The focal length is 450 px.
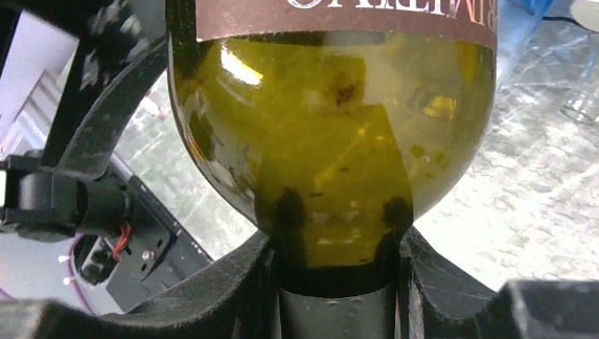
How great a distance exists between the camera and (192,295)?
84 mm

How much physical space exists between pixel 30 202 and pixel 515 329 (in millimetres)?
524

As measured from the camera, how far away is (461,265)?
383 mm

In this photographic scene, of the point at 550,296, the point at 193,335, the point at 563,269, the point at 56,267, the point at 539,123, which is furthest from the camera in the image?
the point at 56,267

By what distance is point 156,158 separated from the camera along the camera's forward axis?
0.602 meters

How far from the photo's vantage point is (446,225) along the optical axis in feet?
1.298

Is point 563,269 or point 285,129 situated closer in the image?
point 285,129

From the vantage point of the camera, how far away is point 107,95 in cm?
17.1

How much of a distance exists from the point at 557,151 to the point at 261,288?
1.137ft

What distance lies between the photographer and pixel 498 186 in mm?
378

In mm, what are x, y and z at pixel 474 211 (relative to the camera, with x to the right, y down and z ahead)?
(155, 38, 385)

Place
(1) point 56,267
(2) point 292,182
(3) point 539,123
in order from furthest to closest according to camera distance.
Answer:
(1) point 56,267 → (3) point 539,123 → (2) point 292,182

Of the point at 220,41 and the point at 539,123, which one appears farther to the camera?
the point at 539,123

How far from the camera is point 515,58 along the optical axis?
1.229 feet

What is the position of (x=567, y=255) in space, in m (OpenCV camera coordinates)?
(0.216, 0.070, 0.340)

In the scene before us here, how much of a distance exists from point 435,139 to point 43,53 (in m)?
0.794

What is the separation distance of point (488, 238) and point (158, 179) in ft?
1.325

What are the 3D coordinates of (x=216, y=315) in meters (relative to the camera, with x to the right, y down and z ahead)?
(-0.012, 0.022, 0.071)

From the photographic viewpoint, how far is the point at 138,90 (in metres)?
0.179

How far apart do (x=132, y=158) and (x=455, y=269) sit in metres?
0.589

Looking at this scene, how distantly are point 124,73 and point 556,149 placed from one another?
33.7 cm

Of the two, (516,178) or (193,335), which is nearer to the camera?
(193,335)

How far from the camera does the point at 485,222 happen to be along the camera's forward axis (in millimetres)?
379
